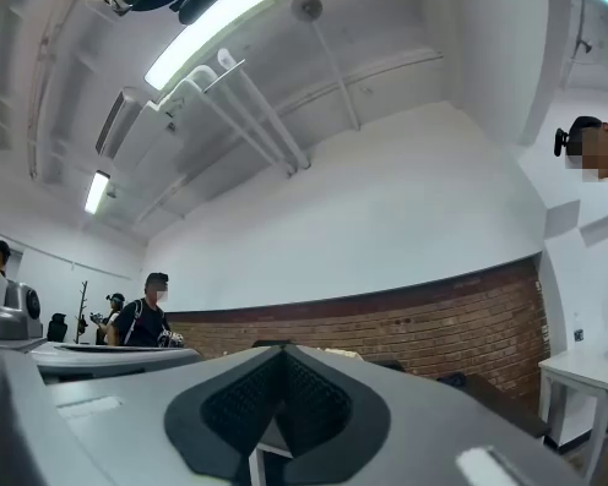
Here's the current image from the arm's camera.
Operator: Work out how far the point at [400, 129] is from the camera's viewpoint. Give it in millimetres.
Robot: It's about 1575 mm away.
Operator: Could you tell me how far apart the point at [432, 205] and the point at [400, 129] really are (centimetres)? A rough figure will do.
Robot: 89 cm or so.
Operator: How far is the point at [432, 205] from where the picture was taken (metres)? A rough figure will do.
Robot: Around 1.23 m.
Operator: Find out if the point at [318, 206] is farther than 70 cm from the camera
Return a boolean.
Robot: True
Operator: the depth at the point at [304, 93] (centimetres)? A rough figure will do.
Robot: Its depth is about 158 cm.
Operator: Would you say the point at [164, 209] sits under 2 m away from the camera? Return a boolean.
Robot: False
